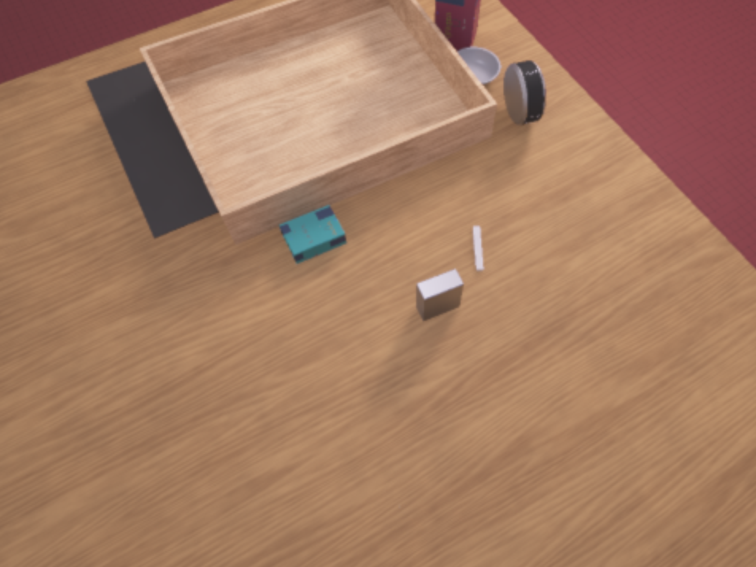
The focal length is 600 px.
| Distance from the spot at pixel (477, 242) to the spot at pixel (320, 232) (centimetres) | 20.6 |
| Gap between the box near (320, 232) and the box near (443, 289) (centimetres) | 13.0 |
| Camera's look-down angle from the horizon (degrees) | 62 |
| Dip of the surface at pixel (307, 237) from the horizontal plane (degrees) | 1 |
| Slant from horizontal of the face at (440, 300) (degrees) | 89 |
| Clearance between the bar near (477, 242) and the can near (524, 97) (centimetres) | 17.6 |
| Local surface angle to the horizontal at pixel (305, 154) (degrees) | 0 |
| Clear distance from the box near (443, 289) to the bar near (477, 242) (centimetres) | 4.6 |
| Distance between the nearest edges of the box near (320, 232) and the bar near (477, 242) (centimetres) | 16.9 |
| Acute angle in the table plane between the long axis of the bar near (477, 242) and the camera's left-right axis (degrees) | 90 |
